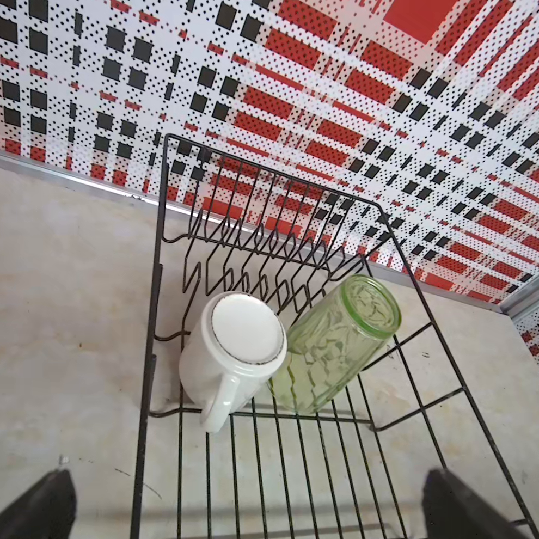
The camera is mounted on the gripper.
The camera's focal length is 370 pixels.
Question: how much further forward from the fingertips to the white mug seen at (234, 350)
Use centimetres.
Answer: 18.8 centimetres

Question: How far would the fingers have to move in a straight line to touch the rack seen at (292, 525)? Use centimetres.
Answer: 30.1 centimetres

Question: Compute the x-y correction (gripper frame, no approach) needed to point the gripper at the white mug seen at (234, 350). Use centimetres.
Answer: 0.8 centimetres to the left / 9.6 centimetres down

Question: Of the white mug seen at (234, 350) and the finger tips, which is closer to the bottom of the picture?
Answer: The finger tips

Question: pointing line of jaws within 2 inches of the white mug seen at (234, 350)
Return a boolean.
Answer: False

